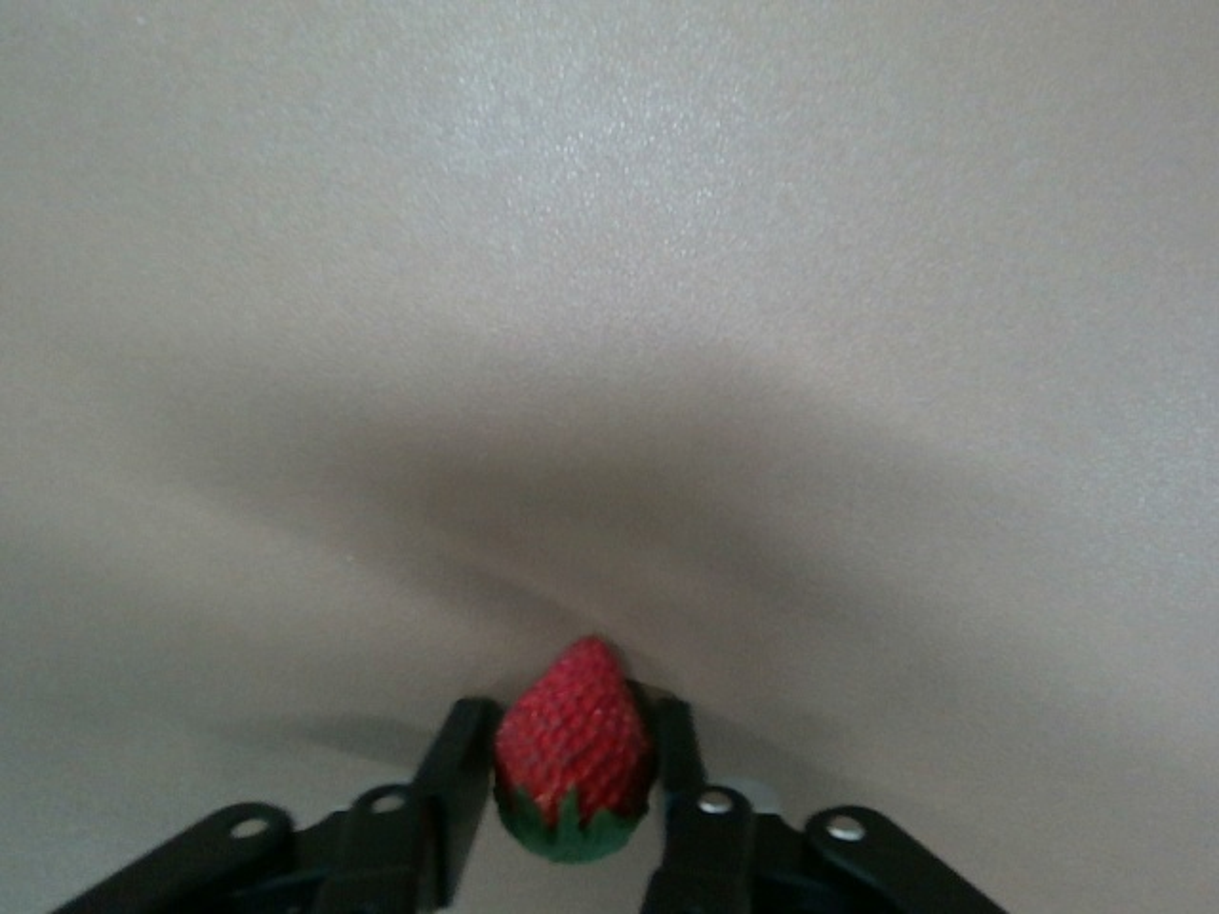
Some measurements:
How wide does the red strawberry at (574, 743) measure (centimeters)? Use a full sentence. Side to side, the width of the red strawberry at (574, 743) is about 2.8 centimeters.
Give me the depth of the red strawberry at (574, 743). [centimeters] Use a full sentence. The red strawberry at (574, 743) appears at a camera distance of 13.0 centimeters.
